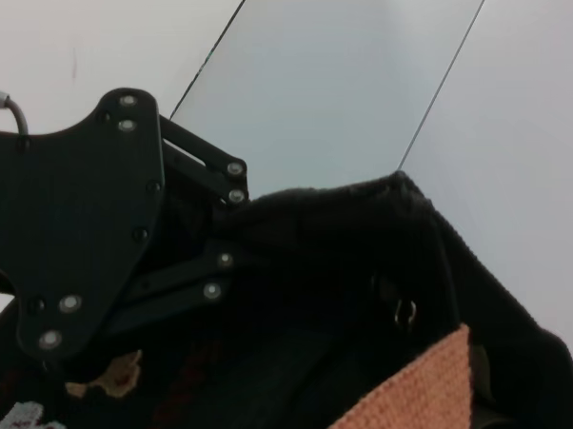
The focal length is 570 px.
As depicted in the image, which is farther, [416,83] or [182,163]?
[416,83]

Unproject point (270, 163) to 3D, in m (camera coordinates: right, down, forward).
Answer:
(-0.019, -0.062, 0.694)

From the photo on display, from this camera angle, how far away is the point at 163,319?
13.4 cm

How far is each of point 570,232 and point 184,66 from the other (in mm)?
543

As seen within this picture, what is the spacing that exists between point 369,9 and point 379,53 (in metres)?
0.078

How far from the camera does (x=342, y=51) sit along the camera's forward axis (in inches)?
28.43

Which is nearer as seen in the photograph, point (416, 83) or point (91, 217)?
point (91, 217)

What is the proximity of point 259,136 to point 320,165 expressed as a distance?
10.6 centimetres

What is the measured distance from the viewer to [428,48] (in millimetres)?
662

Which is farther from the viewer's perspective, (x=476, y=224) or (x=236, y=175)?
(x=476, y=224)

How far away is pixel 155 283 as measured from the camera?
13.6 cm

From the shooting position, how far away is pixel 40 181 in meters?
0.146

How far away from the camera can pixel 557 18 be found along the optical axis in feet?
1.978

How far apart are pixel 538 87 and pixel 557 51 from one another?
4.4 centimetres

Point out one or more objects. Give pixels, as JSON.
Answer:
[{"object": "bag", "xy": [360, 252]}, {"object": "small metal ring", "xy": [404, 312]}]

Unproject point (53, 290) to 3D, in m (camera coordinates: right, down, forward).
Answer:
(-0.053, 0.017, 0.132)

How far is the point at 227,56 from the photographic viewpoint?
0.812m

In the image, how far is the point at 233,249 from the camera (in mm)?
141
